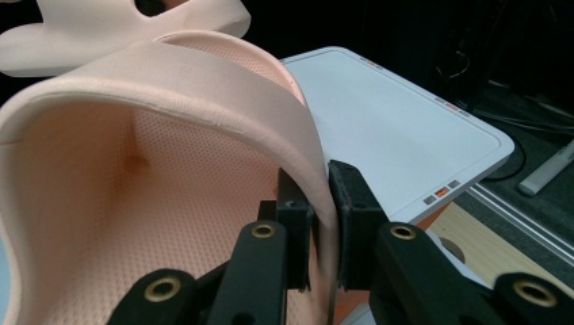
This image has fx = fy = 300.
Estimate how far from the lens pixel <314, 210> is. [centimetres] 8.3
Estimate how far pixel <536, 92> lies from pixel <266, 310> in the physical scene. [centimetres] 232.7
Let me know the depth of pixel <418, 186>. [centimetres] 20.9
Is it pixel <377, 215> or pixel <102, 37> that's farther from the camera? pixel <102, 37>
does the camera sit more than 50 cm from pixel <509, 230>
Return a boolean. True
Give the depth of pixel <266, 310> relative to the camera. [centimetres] 4.8
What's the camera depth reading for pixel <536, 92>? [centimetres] 176.1
